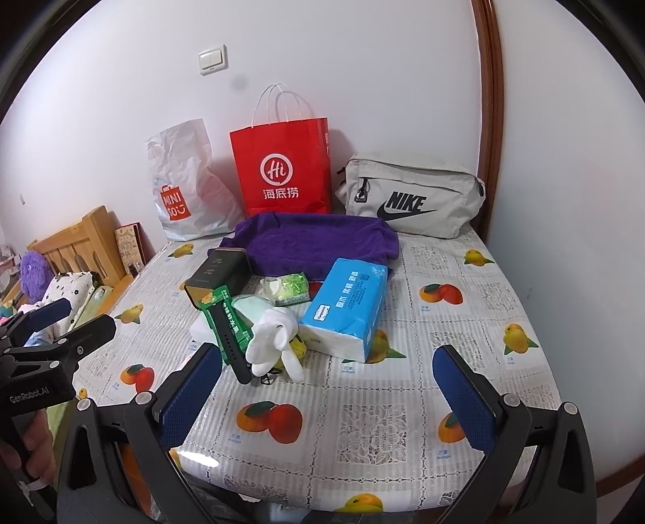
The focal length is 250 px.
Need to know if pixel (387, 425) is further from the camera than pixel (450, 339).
No
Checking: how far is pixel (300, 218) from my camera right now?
61.9 cm
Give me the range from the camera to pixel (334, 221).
60.0 cm
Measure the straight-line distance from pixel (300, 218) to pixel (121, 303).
50.3 cm
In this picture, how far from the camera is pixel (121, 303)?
43.2 cm
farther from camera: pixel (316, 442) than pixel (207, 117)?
No
